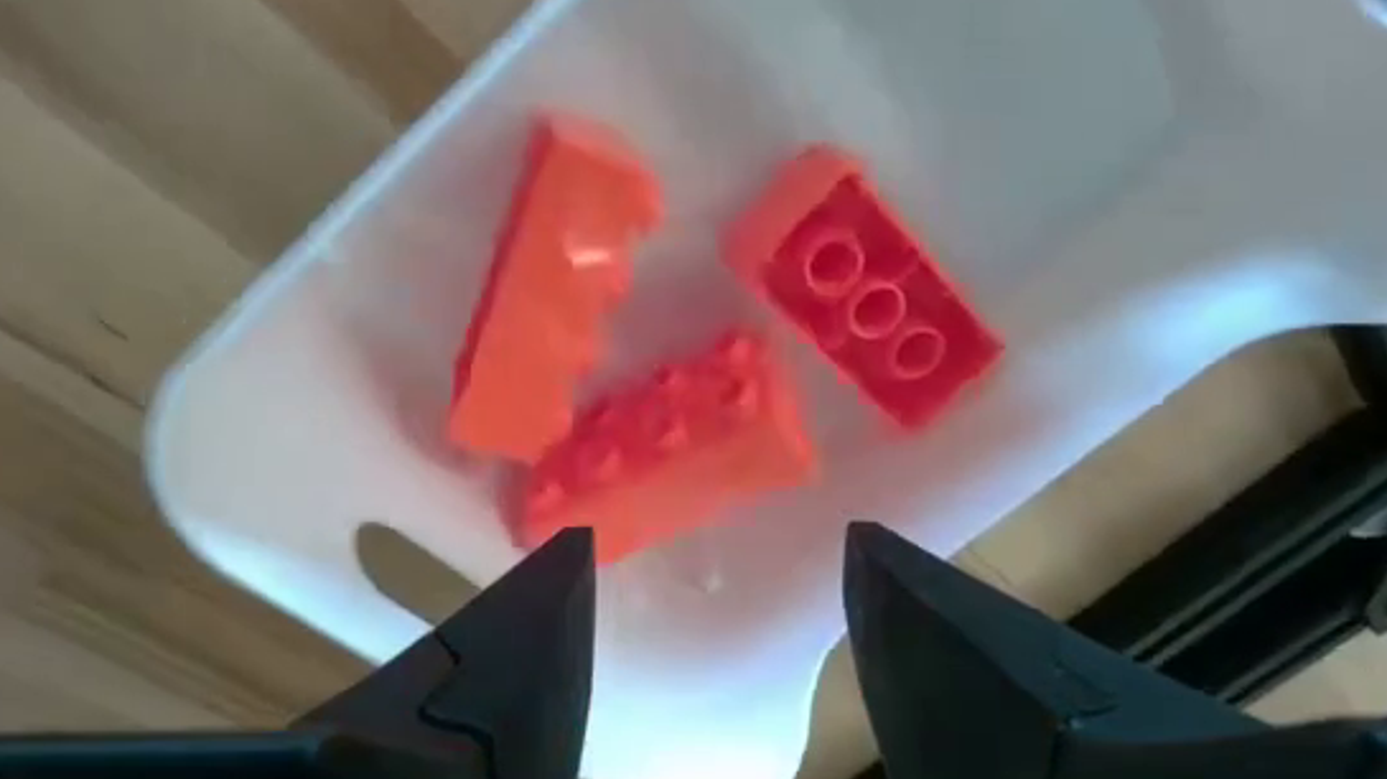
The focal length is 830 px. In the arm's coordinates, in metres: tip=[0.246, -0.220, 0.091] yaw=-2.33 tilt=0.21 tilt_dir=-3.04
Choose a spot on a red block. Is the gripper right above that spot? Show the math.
Red block: at (823, 248)
Where the gripper would land: (631, 301)
Error right in the image ≈ 0.037 m
Error up in the image ≈ 0.017 m
Image right, in the arm's axes = (cos(yaw), sin(yaw)) = (cos(-2.33), sin(-2.33)) = (-0.688, -0.725)
Image up, in the arm's axes = (-sin(yaw), cos(yaw)) = (0.725, -0.688)
Move = error right × image right + error up × image up = 0.037 × (-0.688, -0.725) + 0.017 × (0.725, -0.688) = (-0.013, -0.039) m
Target = tip + move = (0.246, -0.220) + (-0.013, -0.039) = (0.233, -0.259) m
Length of the move = √((-0.013)² + (-0.039)²) = 0.041 m
Lined up (within 0.02 m)? 0.041 ≥ 0.02, so no
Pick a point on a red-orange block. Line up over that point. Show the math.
Red-orange block: at (688, 441)
Where the gripper would land: (631, 301)
Error right in the image ≈ 0.008 m
Error up in the image ≈ -0.021 m
Image right, in the arm's axes = (cos(yaw), sin(yaw)) = (cos(-2.33), sin(-2.33)) = (-0.688, -0.725)
Image up, in the arm's axes = (-sin(yaw), cos(yaw)) = (0.725, -0.688)
Move = error right × image right + error up × image up = 0.008 × (-0.688, -0.725) + (-0.021) × (0.725, -0.688) = (-0.021, 0.009) m
Target = tip + move = (0.246, -0.220) + (-0.021, 0.009) = (0.225, -0.211) m
Length of the move = √((-0.021)² + 0.009²) = 0.023 m
Lined up before the move (within 0.02 m)? 0.023 ≥ 0.02, so no
